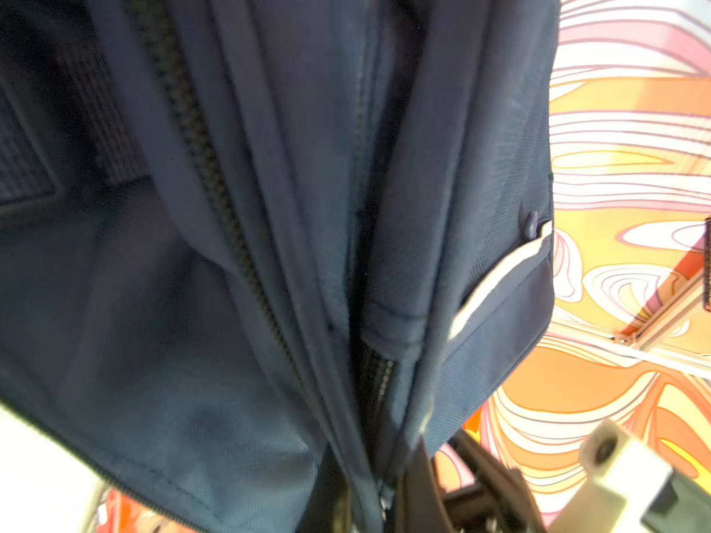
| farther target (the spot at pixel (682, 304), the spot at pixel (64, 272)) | the spot at pixel (682, 304) |
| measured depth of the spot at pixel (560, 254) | 64.8 cm |
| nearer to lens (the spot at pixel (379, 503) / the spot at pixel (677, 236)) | the spot at pixel (379, 503) |
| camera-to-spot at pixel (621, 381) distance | 70.6 cm |
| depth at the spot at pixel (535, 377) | 75.7 cm |
